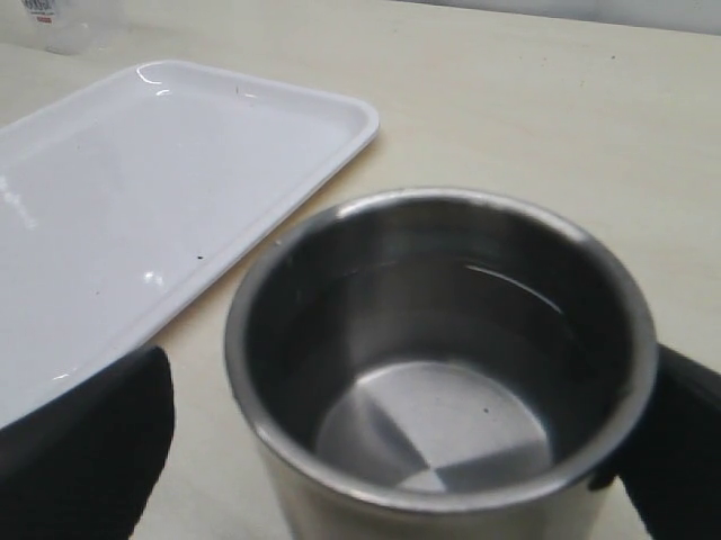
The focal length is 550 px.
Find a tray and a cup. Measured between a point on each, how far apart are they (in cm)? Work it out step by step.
Tray: pixel (141, 182), depth ≈ 28.6 cm
Cup: pixel (442, 349), depth ≈ 14.1 cm
Difference across the image ≈ 14.5 cm
Depth difference = 28.6 - 14.1 = 14.5 cm
Total distance = sqrt(difference across the image^2 + depth difference^2) = sqrt(14.5^2 + 14.5^2) = 20.5 cm
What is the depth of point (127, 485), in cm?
10.2
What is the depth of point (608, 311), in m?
0.094
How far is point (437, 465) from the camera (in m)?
0.126
